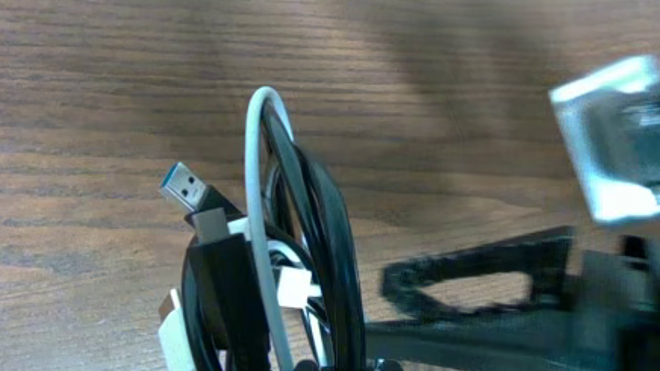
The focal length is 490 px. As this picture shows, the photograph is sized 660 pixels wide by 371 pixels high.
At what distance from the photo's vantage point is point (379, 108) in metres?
0.299

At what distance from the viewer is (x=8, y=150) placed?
234 millimetres

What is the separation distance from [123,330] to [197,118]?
0.112 meters

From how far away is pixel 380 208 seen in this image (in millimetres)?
287

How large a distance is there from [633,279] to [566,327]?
1.56 inches

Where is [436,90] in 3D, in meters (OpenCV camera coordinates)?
(0.068, -0.060, 0.314)

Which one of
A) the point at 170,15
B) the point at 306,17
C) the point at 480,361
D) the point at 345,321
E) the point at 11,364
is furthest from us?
the point at 306,17

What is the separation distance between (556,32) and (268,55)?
0.705ft

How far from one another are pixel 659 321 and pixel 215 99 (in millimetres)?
223

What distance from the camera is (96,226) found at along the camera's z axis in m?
0.239

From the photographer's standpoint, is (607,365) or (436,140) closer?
(607,365)

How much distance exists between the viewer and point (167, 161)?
0.836 ft

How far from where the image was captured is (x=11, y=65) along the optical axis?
24.1cm

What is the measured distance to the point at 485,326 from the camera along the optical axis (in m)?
0.131

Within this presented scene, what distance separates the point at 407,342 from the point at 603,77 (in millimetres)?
85

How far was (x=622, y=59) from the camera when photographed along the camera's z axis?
37.4 centimetres

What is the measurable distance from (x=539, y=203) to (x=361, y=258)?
0.443 ft

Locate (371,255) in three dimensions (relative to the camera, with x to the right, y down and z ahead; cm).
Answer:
(2.4, 4.0, 28.0)

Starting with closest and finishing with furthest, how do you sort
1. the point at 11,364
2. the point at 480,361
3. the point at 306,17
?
the point at 480,361, the point at 11,364, the point at 306,17

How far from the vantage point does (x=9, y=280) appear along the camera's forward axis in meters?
0.224

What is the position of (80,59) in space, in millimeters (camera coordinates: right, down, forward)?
(-122, -62, 251)

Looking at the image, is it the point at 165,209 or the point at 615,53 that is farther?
the point at 615,53

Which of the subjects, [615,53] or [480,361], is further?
[615,53]
